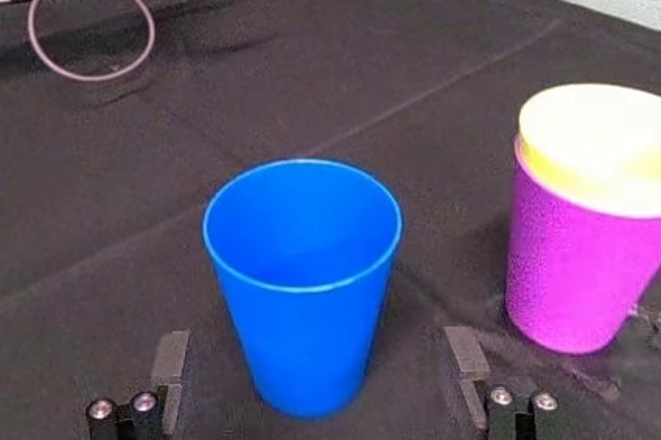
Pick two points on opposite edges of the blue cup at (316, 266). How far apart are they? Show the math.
Actual size ≈ 9.1 cm
Edge pixels: (280, 162), (359, 389)
Size in the image = √((359 − 280)² + (389 − 162)²) = 240 px
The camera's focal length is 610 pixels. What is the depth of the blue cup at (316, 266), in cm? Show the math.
Distance from the camera = focal length × actual size / size in the image = 610 × 9.1 / 240 = 23.1 cm
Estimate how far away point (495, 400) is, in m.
0.151
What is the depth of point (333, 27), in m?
0.512
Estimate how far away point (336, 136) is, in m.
0.383
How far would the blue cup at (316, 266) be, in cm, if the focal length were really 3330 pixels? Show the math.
Distance from the camera = focal length × actual size / size in the image = 3330 × 9.1 / 240 = 126.3 cm
